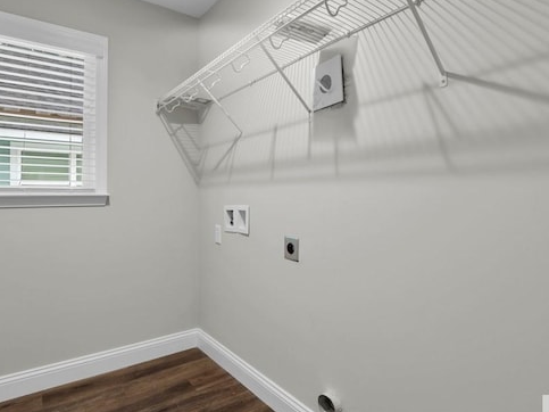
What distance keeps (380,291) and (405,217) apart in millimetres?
301

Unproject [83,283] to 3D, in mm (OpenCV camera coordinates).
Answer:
(-1160, 475, 2218)

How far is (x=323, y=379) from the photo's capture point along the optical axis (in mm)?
1542

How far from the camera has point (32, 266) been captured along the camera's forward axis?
2077mm

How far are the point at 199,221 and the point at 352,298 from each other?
150cm

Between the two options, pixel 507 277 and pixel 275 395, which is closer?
pixel 507 277

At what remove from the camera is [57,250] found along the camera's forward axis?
214cm

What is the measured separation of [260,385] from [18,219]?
1623mm

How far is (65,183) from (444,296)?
83.9 inches

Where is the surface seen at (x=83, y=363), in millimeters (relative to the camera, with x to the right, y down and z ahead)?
(-1150, 954, 2206)

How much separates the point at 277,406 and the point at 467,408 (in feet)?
3.41

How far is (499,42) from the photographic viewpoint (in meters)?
0.91

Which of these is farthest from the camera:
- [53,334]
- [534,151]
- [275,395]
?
[53,334]

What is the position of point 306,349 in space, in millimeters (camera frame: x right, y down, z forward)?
(153, 671, 1634)

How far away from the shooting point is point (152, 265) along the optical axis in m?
2.43

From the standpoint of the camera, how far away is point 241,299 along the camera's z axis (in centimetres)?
212

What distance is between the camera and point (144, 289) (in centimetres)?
241

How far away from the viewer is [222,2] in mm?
2289

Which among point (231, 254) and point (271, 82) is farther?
point (231, 254)

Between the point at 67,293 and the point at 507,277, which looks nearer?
the point at 507,277

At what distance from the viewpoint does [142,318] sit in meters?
2.41

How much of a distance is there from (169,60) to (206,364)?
6.79 feet

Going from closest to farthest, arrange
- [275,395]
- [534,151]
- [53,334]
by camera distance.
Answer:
[534,151]
[275,395]
[53,334]
